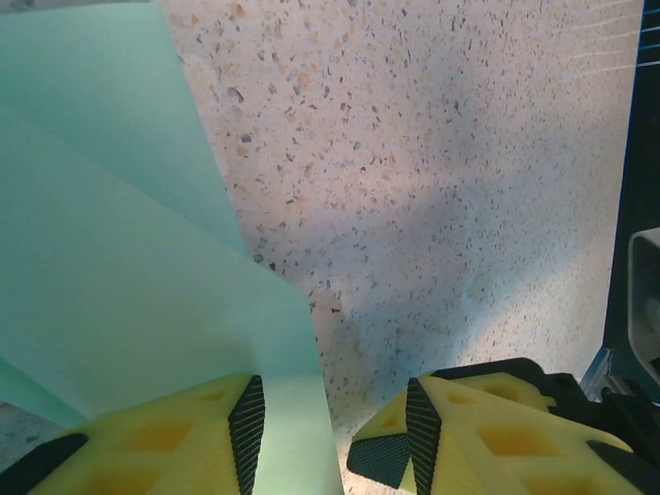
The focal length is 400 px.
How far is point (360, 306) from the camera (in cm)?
14.5
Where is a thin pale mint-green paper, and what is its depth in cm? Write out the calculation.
Pixel: (93, 74)
Opposite edges: (102, 166), (174, 48)
Apparent span = sqrt((174 - 102)^2 + (166 - 48)^2) = 138 px
Real span: about 3.1 cm
Depth = focal length * real span / apparent span = 400 * 3.1 / 138 = 9.0 cm
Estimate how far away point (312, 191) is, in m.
0.121
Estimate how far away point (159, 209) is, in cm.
10.2
